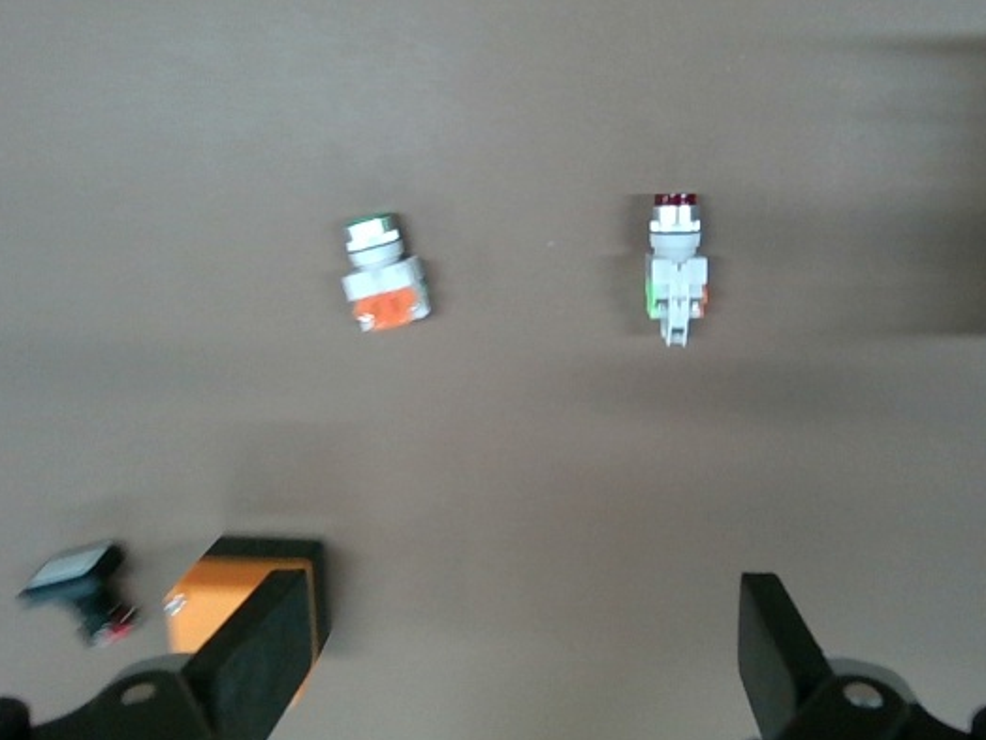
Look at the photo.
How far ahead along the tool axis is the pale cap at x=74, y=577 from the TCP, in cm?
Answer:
about 28.0 cm
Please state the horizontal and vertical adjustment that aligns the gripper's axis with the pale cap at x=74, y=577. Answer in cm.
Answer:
left 30.2 cm / down 11.3 cm
